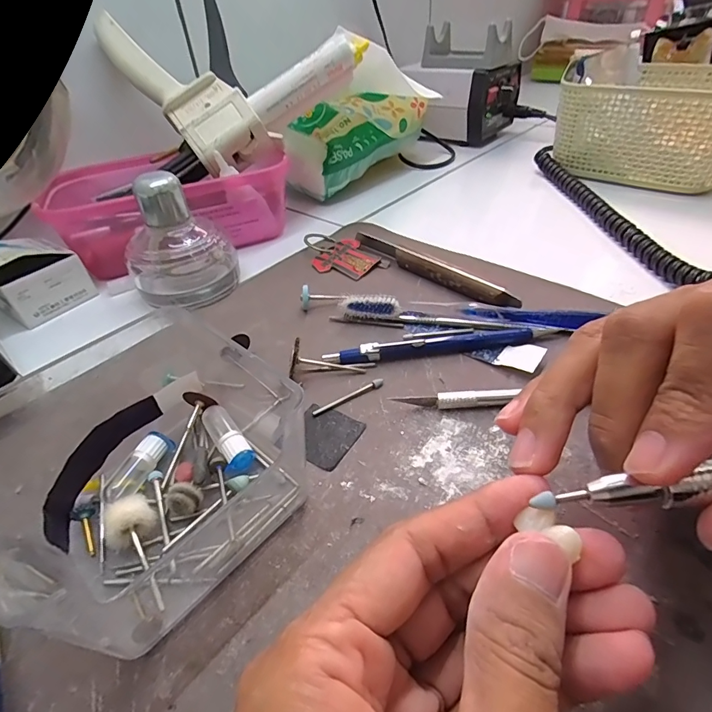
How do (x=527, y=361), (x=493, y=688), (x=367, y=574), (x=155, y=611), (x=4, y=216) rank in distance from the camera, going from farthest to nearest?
(x=4, y=216) → (x=527, y=361) → (x=155, y=611) → (x=367, y=574) → (x=493, y=688)

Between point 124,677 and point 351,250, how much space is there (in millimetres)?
286

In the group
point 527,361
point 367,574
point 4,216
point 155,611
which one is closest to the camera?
point 367,574

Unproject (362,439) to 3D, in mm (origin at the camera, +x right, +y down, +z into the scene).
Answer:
(3, 40, 206)

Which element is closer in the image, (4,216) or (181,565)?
(181,565)

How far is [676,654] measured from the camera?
0.134 m

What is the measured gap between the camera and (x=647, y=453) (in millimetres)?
103

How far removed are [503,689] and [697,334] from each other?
0.088 meters

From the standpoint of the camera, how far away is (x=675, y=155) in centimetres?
37.2

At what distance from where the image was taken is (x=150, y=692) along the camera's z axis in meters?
0.137

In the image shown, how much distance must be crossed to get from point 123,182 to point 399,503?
1.234 feet

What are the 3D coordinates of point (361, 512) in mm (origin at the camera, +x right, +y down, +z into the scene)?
(2, 65, 178)

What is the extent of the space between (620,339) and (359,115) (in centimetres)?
38.9

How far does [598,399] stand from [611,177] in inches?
15.49

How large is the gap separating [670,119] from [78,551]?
1.648 feet

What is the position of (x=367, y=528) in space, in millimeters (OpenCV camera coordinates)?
(5, 70, 172)

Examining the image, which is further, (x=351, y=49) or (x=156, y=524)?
(x=351, y=49)

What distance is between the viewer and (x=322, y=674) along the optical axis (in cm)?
8.7

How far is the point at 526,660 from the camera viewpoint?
0.086 m

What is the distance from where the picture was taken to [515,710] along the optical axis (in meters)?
0.079

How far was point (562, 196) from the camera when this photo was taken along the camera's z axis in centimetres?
41.0

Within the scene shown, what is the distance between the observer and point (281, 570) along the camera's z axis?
163mm
